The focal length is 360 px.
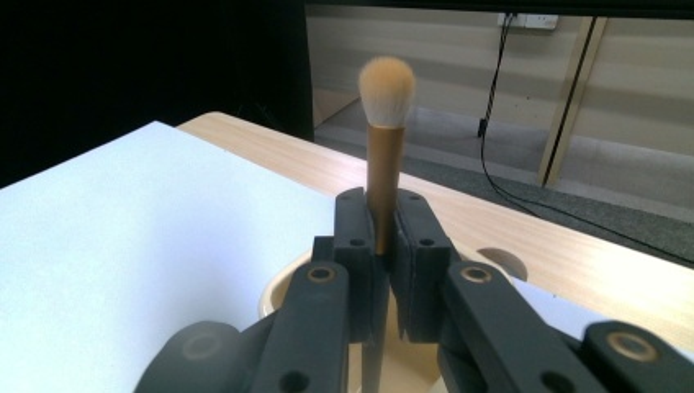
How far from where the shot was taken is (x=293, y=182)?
1.320 feet

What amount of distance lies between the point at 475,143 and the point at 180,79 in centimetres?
130.3

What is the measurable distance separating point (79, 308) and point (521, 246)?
0.380 m

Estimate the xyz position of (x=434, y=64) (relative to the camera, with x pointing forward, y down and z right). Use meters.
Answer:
(1.368, -0.505, 0.341)

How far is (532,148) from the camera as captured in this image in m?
1.614

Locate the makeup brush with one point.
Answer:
(382, 148)

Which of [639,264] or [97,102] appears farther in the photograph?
[97,102]

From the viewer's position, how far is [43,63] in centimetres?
93.3

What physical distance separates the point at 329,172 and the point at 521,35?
1048 mm

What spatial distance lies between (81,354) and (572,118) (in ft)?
4.651

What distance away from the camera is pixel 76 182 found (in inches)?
17.37

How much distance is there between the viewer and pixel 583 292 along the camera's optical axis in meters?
0.279

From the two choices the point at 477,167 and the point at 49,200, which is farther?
the point at 477,167

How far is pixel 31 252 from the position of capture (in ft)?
1.127

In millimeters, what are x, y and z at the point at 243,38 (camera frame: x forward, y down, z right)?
(1375, -610, -400)

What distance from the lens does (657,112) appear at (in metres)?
1.078

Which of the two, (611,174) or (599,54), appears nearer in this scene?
(599,54)

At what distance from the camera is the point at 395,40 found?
1406 millimetres
